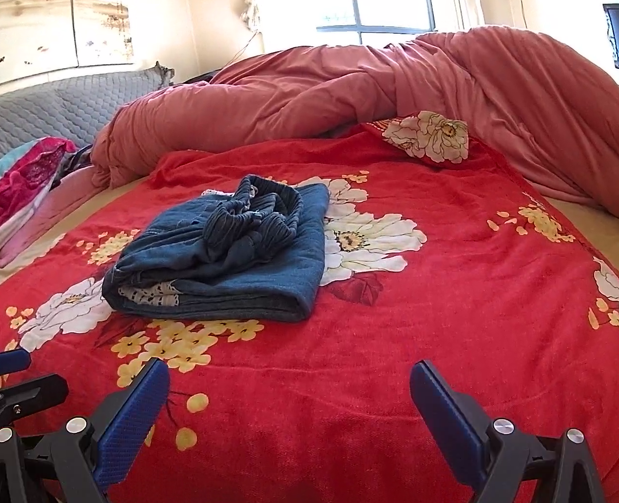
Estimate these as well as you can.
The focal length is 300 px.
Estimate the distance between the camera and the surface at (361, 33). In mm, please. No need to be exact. Roughly 2785 millimetres
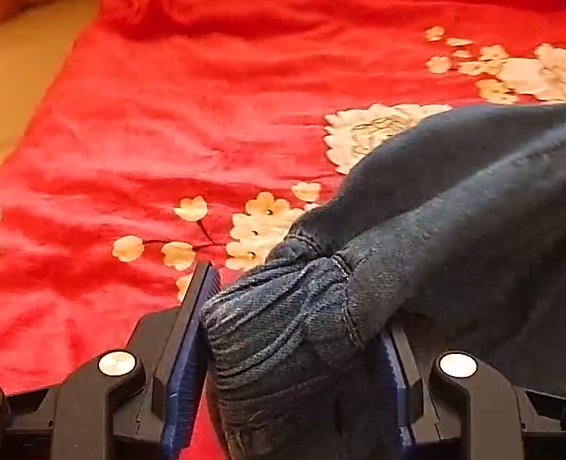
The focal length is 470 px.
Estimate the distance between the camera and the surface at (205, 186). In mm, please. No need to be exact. Roughly 277 millimetres
